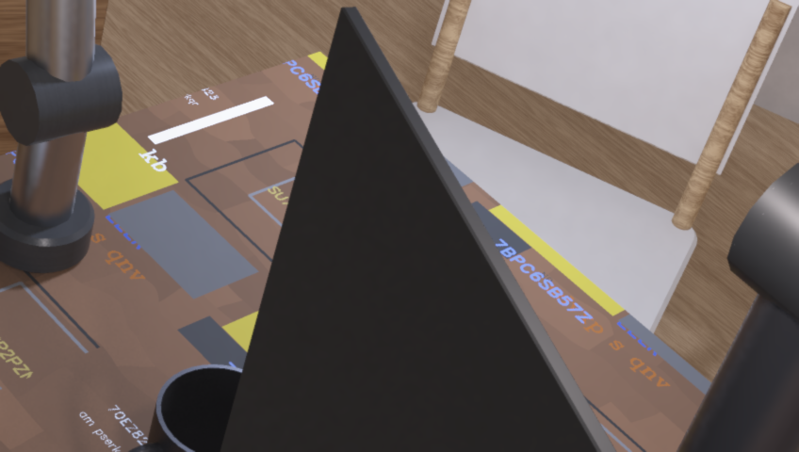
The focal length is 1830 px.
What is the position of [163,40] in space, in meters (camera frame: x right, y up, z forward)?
(-0.422, 0.331, 3.270)

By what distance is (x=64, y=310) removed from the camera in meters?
1.36

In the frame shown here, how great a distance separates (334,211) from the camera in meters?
0.90

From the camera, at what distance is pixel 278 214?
1509 mm

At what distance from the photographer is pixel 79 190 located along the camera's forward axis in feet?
4.65

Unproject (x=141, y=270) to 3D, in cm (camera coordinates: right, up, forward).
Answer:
(-20.0, -3.5, 141.6)

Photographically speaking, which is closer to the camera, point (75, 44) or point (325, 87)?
point (325, 87)

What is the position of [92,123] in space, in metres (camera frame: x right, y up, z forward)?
(-0.222, 0.074, 1.321)

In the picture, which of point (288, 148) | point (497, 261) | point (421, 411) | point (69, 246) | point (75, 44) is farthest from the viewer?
point (288, 148)

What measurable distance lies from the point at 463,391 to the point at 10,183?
27.74 inches

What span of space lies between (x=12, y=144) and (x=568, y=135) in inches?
52.58

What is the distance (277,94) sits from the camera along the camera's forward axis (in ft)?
5.37

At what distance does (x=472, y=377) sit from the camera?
0.78 m

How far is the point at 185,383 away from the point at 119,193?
0.31 meters

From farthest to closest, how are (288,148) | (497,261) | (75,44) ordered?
(288,148) → (75,44) → (497,261)

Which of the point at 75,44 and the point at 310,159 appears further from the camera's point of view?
the point at 75,44

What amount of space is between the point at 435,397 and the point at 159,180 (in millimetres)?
735

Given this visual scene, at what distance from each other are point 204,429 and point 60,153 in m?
0.24

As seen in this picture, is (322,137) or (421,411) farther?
(322,137)

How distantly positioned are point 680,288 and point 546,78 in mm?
804

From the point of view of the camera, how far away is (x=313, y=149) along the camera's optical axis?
920 millimetres

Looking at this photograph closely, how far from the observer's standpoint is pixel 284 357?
97.3cm

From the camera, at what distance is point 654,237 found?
2402 millimetres
